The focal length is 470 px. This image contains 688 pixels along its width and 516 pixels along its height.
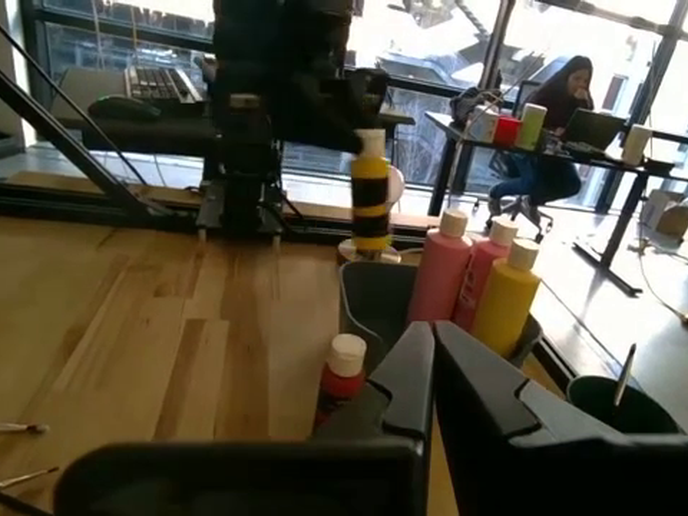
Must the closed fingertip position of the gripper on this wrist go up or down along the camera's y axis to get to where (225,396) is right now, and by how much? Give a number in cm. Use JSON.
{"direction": "down", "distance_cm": 10.6}

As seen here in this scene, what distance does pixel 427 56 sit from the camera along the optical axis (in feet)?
10.70

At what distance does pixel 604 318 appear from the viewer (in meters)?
2.43

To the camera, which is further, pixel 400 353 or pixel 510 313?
pixel 510 313

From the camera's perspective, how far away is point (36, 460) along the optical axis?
351mm

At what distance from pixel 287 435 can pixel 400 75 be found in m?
3.29

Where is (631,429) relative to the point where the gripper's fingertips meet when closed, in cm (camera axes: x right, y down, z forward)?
(20.2, 11.6, 23.0)

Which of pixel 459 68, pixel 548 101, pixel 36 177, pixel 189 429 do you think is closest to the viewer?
pixel 189 429

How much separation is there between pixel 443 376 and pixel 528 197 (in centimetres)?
318.9

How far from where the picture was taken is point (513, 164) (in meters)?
2.88

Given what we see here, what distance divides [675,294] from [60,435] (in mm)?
3493

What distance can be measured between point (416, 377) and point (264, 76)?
0.36 metres

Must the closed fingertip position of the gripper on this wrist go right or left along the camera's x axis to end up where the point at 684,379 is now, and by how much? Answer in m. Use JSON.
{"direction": "right", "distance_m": 1.581}

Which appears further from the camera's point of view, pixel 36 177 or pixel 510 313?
pixel 36 177

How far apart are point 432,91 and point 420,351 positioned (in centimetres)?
355.3

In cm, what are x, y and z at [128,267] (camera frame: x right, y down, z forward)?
(-26.5, 1.1, 60.7)

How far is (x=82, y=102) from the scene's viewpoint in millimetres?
1030

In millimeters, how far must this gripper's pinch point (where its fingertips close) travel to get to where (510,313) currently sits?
359

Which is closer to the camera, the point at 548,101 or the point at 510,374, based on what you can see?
the point at 510,374

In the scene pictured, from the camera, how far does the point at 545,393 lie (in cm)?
6.7

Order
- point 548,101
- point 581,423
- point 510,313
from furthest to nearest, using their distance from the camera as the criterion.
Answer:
point 548,101 > point 510,313 > point 581,423

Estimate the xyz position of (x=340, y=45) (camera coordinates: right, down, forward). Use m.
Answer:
(-0.002, -0.187, 0.408)

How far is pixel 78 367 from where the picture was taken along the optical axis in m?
0.44

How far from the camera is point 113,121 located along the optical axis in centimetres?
95.9

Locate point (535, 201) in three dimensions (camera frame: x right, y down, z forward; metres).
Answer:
(1.274, -0.377, 2.961)

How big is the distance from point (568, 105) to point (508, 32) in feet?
2.95

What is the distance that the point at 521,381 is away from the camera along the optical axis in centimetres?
7.1
